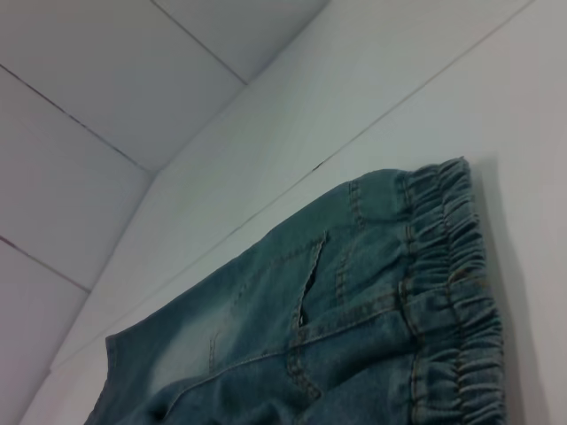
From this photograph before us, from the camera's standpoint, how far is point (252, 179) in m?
0.718

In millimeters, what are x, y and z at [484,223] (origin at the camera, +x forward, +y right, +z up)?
(304, 110, -5)

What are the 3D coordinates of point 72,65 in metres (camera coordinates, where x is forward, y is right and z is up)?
(1.177, -0.469, 0.326)

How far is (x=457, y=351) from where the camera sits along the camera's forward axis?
241 mm

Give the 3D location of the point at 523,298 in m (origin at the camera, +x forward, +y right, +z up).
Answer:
(0.251, 0.109, -0.039)

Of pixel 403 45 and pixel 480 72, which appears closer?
pixel 480 72

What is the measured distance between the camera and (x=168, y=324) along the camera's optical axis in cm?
58.1

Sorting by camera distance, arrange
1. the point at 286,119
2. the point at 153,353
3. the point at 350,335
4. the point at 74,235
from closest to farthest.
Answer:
the point at 350,335, the point at 153,353, the point at 286,119, the point at 74,235

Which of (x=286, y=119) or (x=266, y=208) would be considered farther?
(x=286, y=119)

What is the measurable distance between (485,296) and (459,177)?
0.304ft

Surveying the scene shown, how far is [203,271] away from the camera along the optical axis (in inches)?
25.18

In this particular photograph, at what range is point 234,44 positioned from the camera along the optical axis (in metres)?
1.093

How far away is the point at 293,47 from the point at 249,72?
13.6cm

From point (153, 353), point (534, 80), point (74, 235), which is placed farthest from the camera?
point (74, 235)

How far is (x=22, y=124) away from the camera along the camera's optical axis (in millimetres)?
1173

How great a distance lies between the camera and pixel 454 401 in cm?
22.5

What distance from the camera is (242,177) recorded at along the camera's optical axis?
765 mm

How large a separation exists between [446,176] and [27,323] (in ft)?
2.962

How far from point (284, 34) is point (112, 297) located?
1.942 ft

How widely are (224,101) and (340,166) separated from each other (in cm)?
73.1

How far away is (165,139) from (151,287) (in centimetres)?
57.6

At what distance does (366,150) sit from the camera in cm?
48.9

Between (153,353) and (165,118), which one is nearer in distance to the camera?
(153,353)
